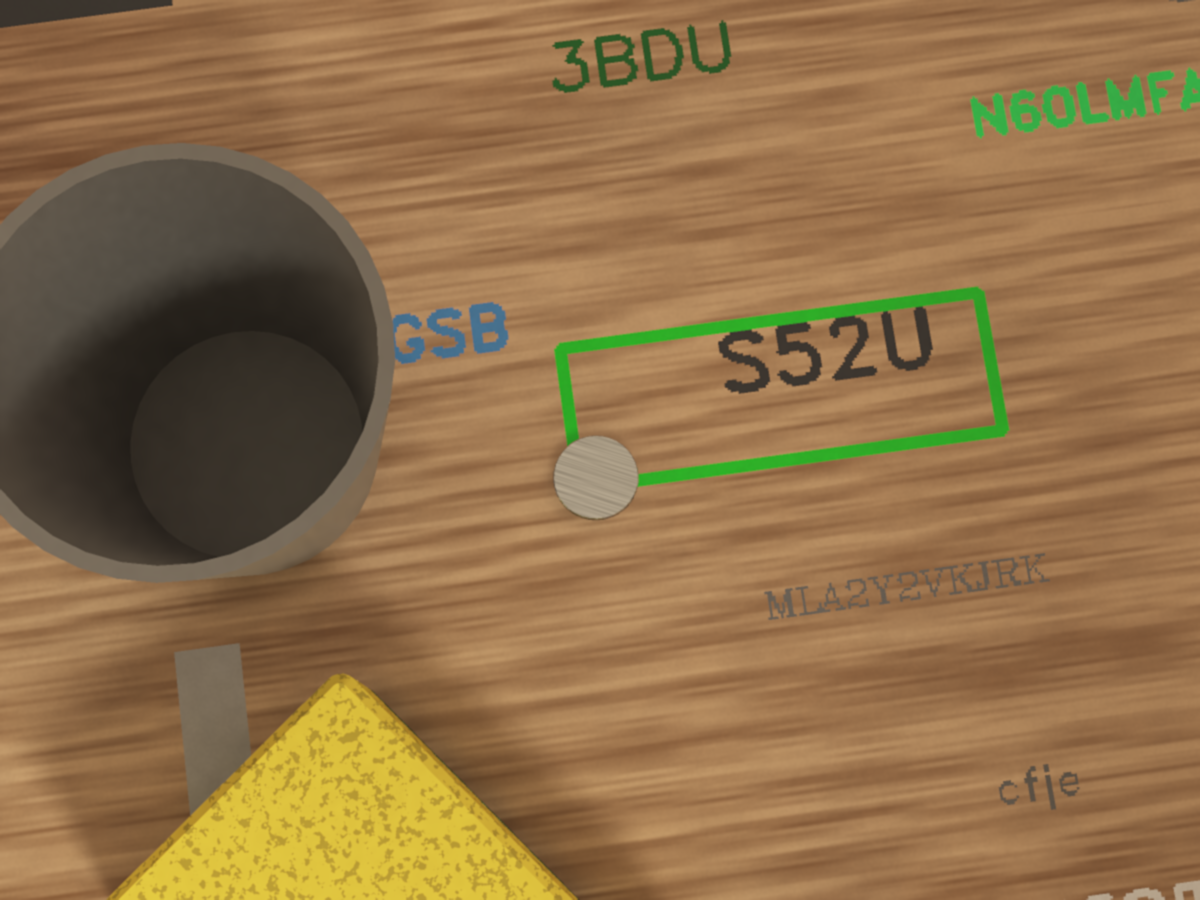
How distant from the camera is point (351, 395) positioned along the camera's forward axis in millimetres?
445

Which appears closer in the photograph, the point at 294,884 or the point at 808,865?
the point at 294,884

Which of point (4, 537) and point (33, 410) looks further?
point (4, 537)

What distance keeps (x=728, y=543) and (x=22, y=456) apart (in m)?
0.150

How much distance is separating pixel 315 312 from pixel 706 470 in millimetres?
92

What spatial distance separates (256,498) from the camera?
1.445 ft

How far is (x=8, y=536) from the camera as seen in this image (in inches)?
17.45

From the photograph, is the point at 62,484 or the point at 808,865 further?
the point at 808,865

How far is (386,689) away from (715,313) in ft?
0.360

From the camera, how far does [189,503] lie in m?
0.440

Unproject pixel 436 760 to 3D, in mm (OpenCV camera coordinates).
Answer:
(-33, 62, 407)

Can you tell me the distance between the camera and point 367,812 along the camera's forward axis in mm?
394

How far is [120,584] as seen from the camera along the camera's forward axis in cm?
44.1

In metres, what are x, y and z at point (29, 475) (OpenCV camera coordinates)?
(-0.107, 0.005, 0.380)

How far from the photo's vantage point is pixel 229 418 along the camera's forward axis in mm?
444

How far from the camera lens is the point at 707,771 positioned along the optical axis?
1.421ft

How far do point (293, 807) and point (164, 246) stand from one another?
0.113m
